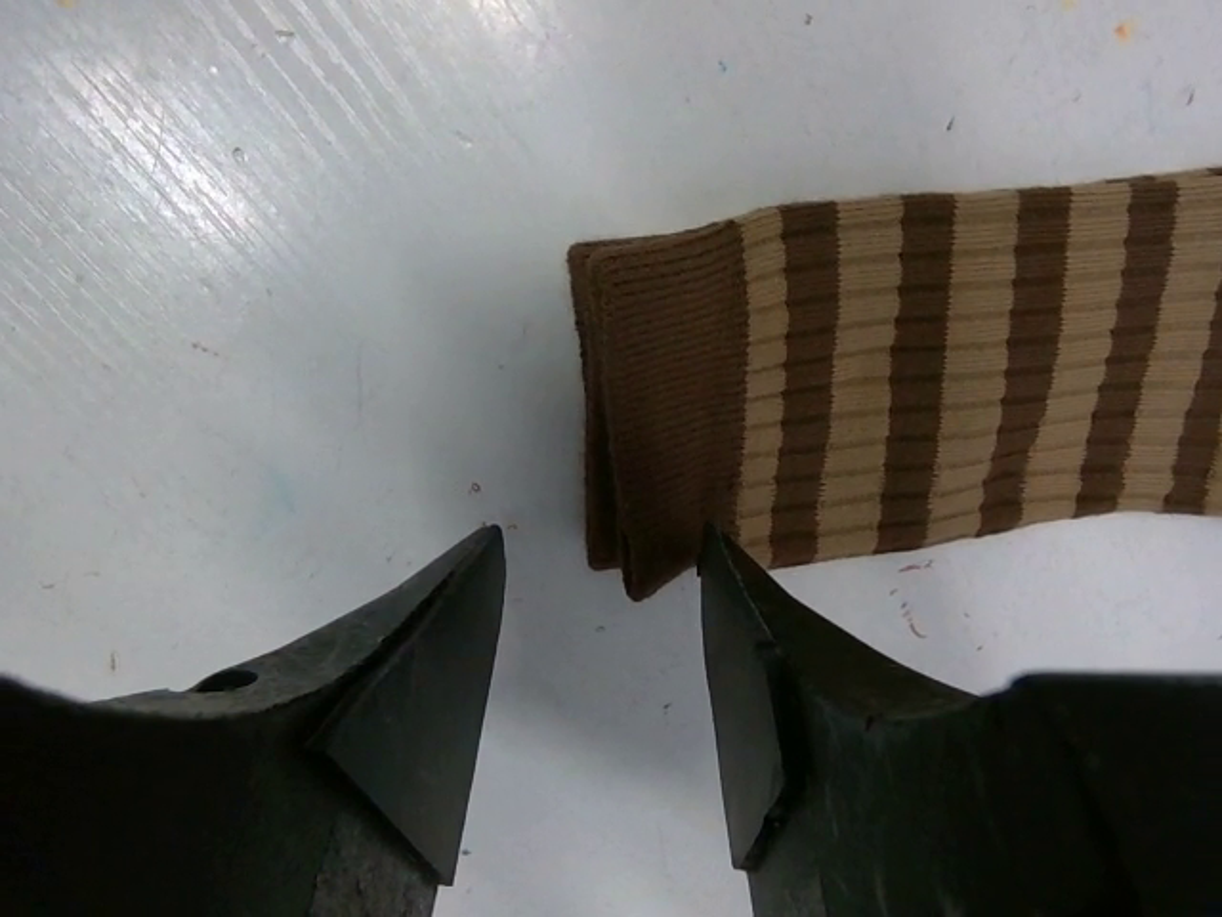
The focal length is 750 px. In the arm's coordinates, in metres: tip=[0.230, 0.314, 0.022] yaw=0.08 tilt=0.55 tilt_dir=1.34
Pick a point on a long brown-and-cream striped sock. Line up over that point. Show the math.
Long brown-and-cream striped sock: at (884, 373)
Where the gripper would land: (593, 528)
Error right in the picture ≈ 0.061 m
Error up in the picture ≈ 0.031 m
Picture right, in the arm's axes = (cos(yaw), sin(yaw)) = (cos(0.08), sin(0.08)) = (0.997, 0.080)
Picture up, in the arm's axes = (-sin(yaw), cos(yaw)) = (-0.080, 0.997)
Move = error right × picture right + error up × picture up = 0.061 × (0.997, 0.080) + 0.031 × (-0.080, 0.997) = (0.058, 0.036) m
Target = tip + move = (0.230, 0.314) + (0.058, 0.036) = (0.288, 0.350) m
Length of the move = √(0.058² + 0.036²) = 0.068 m
Lined up before the move (within 0.02 m)? 0.068 ≥ 0.02, so no
